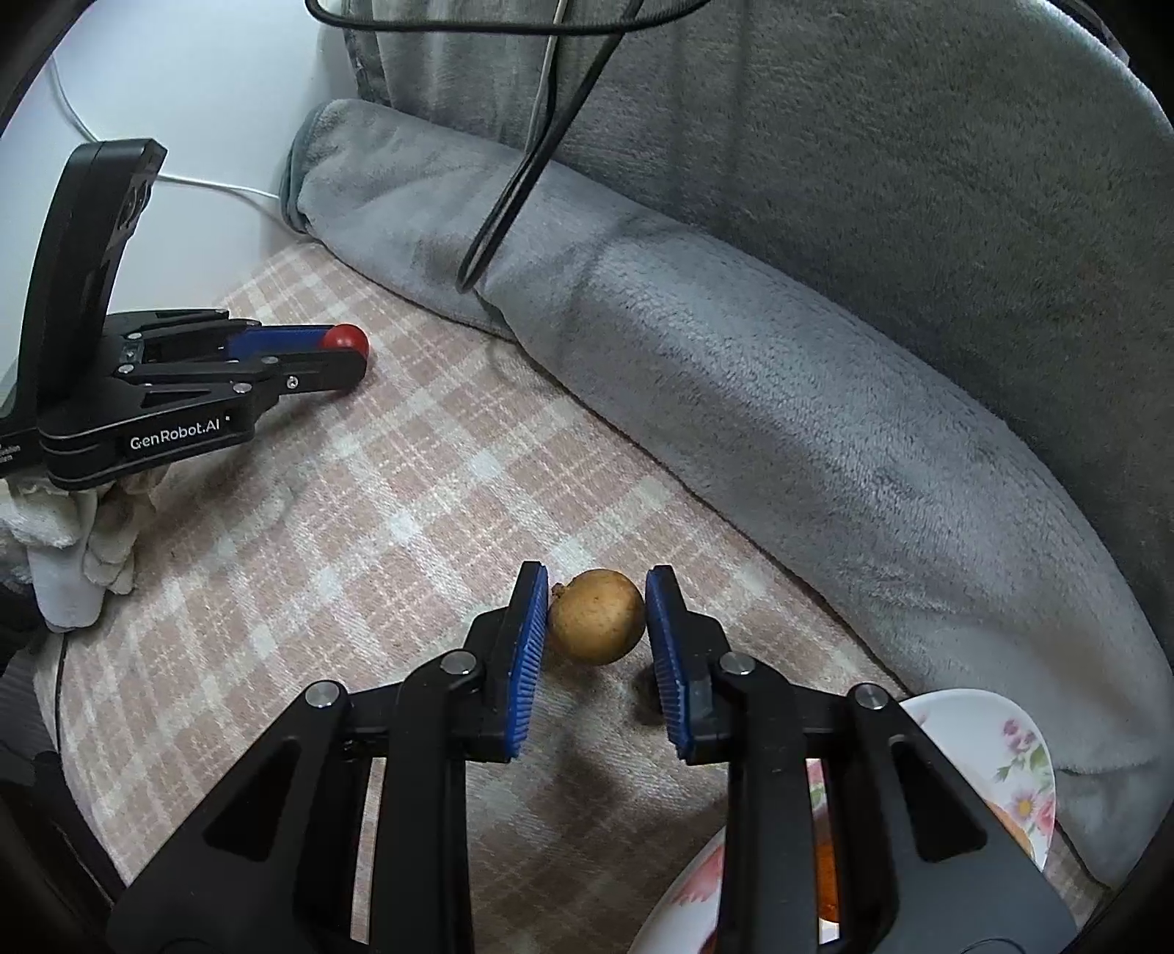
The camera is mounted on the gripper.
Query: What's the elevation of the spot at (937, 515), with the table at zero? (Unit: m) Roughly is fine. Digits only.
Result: 0.06
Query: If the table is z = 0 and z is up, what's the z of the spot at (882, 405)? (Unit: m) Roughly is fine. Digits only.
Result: 0.07
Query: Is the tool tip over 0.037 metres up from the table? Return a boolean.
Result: False
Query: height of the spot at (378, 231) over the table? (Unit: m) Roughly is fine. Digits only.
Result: 0.03
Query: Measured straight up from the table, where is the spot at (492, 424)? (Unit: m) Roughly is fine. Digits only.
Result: 0.00
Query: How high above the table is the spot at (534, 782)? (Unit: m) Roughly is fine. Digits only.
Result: 0.00
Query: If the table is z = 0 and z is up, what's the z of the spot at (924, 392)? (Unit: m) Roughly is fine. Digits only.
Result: 0.07
